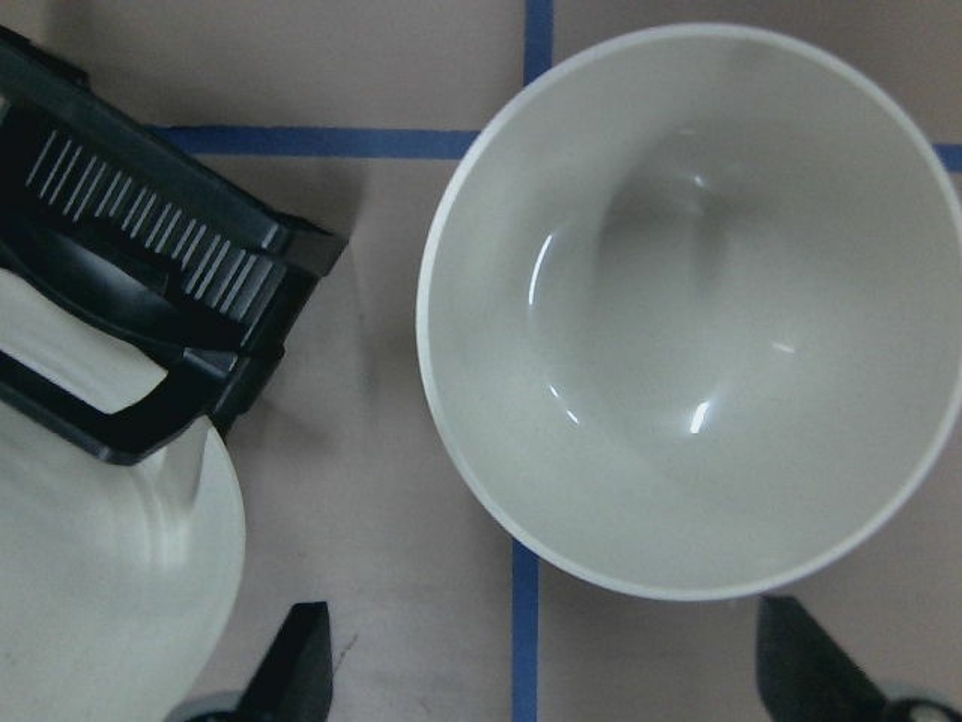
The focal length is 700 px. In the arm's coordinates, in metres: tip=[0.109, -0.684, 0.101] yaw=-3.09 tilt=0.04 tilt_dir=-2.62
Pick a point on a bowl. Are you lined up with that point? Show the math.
Bowl: pixel (689, 286)
Going straight down, the gripper lands at: (526, 557)
Error right in the image ~ 0.065 m
Error up in the image ~ 0.076 m
Image right, in the arm's axes = (cos(yaw), sin(yaw)) = (cos(-3.09), sin(-3.09)) = (-0.999, -0.052)
Image up, in the arm's axes = (-sin(yaw), cos(yaw)) = (0.052, -0.999)
Move = error right * image right + error up * image up = 0.065 * (-0.999, -0.052) + 0.076 * (0.052, -0.999) = (-0.061, -0.079) m
Goal = tip + move = (0.109, -0.684) + (-0.061, -0.079) = (0.048, -0.763) m
Length of the move = sqrt((-0.061)**2 + (-0.079)**2) = 0.100 m
Lined up (within 0.02 m)? 0.100 >= 0.02, so no
